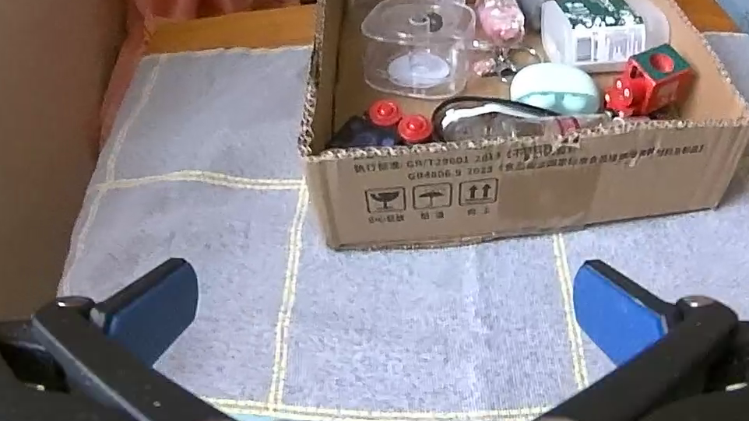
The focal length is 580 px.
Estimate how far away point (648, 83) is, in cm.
33.0
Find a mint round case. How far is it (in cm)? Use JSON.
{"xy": [553, 88], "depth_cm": 36.4}
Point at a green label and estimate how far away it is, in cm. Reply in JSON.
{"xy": [603, 29], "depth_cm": 37.4}
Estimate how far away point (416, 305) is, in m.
0.303
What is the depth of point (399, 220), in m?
0.311
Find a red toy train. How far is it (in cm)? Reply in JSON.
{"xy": [650, 80], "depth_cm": 32.7}
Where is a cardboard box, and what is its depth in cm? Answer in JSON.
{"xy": [533, 189], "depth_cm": 30.1}
